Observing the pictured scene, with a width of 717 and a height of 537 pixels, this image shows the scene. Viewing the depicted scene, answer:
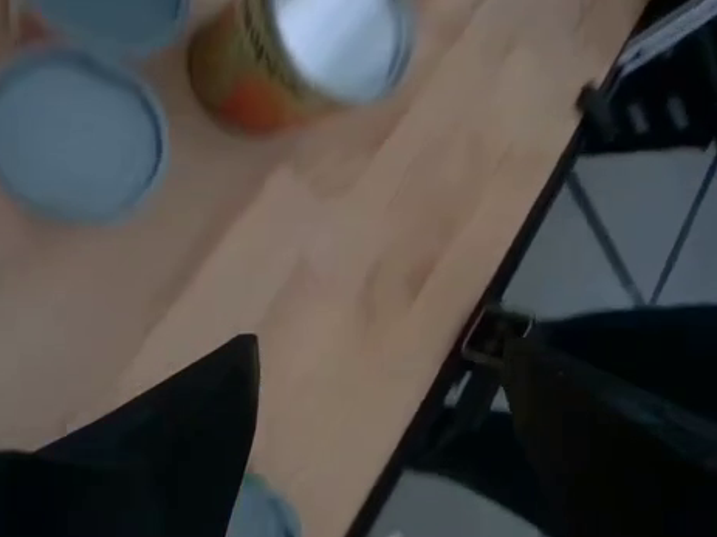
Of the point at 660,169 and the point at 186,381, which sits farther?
the point at 660,169

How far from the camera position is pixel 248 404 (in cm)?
9.3

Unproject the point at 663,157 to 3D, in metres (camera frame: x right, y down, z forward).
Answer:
(1.400, -0.512, 2.340)

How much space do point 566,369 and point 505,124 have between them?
0.352 m

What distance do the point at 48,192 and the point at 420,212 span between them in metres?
0.238

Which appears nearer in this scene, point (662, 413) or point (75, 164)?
point (662, 413)

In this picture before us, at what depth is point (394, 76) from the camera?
0.696ft

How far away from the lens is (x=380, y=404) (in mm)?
351

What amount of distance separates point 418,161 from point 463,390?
17.0cm

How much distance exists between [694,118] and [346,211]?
53.0 centimetres

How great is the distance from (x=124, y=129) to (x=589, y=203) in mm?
2086

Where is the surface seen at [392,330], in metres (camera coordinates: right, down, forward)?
(0.023, 0.043, 0.352)

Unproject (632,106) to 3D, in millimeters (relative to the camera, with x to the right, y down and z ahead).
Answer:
(345, -205, 641)

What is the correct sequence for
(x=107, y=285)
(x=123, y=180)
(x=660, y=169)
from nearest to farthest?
1. (x=123, y=180)
2. (x=107, y=285)
3. (x=660, y=169)

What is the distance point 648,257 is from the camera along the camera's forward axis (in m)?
2.341

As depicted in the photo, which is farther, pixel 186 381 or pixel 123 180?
pixel 123 180

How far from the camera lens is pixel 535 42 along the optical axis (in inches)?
16.41

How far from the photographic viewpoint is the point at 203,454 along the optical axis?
7.2 cm

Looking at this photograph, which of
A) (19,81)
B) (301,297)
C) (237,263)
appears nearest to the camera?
(19,81)

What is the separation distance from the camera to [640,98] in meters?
0.626

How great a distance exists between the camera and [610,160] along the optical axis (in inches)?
81.88

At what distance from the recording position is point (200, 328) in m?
0.271

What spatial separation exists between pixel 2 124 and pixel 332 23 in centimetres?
12.4
